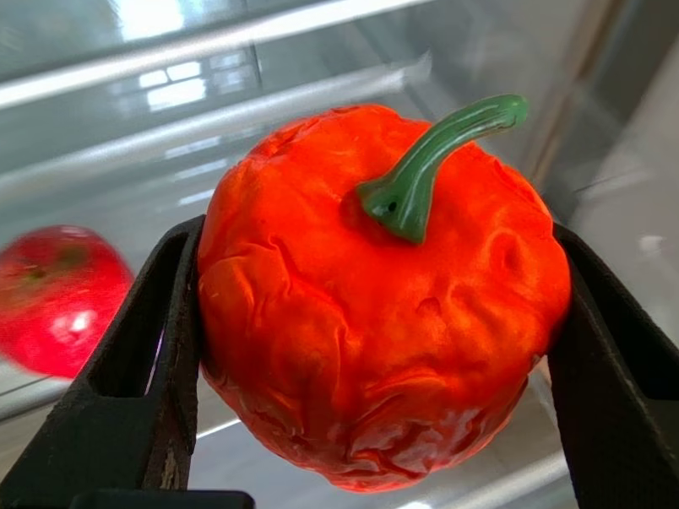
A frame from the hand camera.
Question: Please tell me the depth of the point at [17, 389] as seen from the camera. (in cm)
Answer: Approximately 35.0 cm.

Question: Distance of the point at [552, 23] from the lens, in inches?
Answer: I'd estimate 9.8 in.

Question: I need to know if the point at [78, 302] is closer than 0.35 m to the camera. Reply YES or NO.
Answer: YES.

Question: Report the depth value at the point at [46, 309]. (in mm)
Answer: Estimated at 254 mm.

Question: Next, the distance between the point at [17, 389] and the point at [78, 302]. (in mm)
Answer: Roughly 139 mm.

